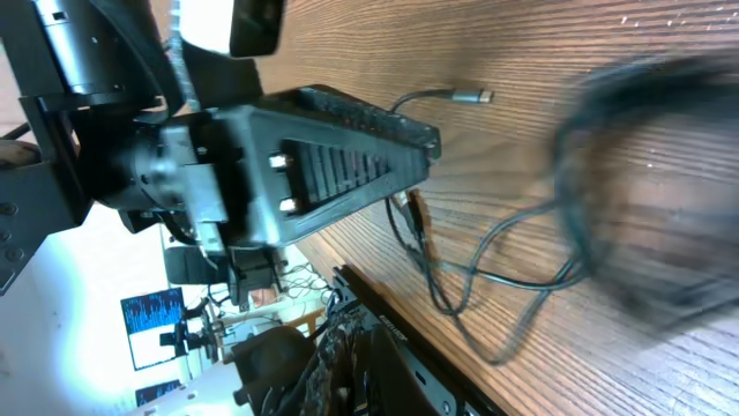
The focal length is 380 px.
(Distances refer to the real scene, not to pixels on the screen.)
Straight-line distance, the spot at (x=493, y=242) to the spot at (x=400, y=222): 12.3 cm.
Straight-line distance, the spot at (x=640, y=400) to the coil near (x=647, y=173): 12.3 cm.
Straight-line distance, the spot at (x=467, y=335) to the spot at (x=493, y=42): 23.0 cm.
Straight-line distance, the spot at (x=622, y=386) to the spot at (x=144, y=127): 30.3 cm.
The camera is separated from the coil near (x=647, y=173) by 18.4 cm.
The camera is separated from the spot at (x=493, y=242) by 27.7 cm.
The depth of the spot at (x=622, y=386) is 20.8 cm.
